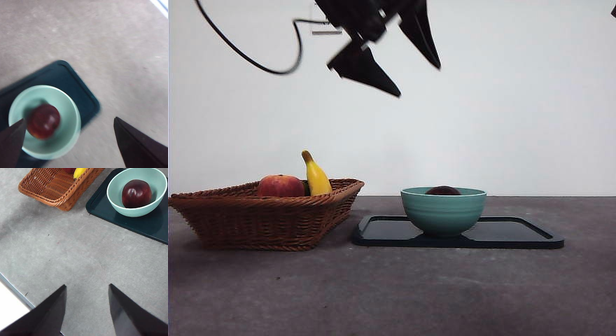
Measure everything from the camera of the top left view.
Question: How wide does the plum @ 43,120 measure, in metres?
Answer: 0.058 metres

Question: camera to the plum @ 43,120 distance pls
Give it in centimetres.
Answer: 28.6 centimetres

